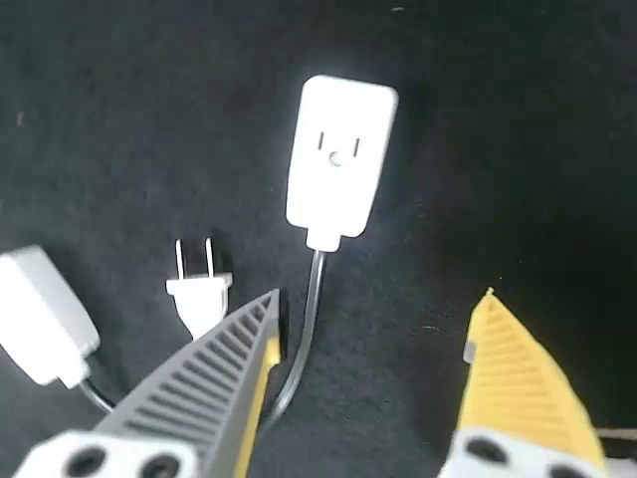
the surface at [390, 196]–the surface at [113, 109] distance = 11.6 cm
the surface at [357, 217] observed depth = 15.8 cm
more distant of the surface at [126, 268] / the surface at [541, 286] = the surface at [126, 268]
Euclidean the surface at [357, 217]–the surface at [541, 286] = 7.4 cm
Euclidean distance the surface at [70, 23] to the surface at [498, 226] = 18.3 cm
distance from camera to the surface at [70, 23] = 18.0 cm
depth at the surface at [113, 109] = 18.4 cm
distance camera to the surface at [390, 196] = 17.1 cm
